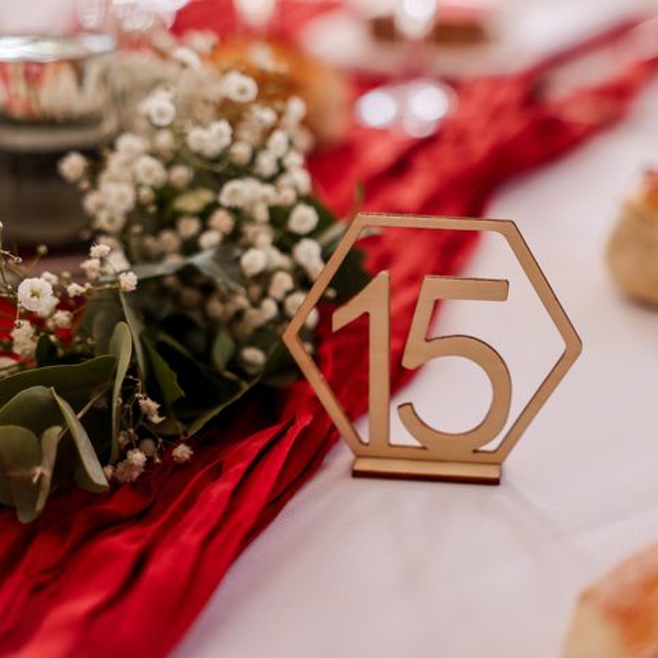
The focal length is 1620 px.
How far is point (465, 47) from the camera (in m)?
1.205
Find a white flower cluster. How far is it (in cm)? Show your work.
Position in the image: (210, 198)
Opposite edges: (169, 50), (265, 362)
Size in pixels = sqrt((265 - 169)^2 + (362 - 50)^2) = 326 px
Physical size: about 13.4 cm
Distance from the camera = focal length * physical size / size in pixels = 1620 * 13.4 / 326 = 66.6 cm
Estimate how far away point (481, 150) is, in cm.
92.8
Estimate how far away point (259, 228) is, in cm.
65.1
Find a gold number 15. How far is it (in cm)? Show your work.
Position in the image: (427, 352)
Opposite edges: (385, 270), (473, 450)
Size in pixels = sqrt((473 - 385)^2 + (450 - 270)^2) = 200 px
Physical size: about 7.0 cm
Distance from the camera = focal length * physical size / size in pixels = 1620 * 7.0 / 200 = 56.7 cm
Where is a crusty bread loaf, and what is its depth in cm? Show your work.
Position in the image: (294, 81)
Opposite edges: (225, 40), (348, 118)
Size in pixels = sqrt((348 - 225)^2 + (118 - 40)^2) = 146 px
Physical size: about 8.7 cm
Distance from the camera = focal length * physical size / size in pixels = 1620 * 8.7 / 146 = 96.5 cm
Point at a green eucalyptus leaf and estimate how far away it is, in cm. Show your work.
Position in the image: (118, 379)
Opposite edges: (113, 462), (124, 322)
Size in pixels = sqrt((124 - 113)^2 + (462 - 322)^2) = 140 px
Physical size: about 4.8 cm
Distance from the camera = focal length * physical size / size in pixels = 1620 * 4.8 / 140 = 55.5 cm
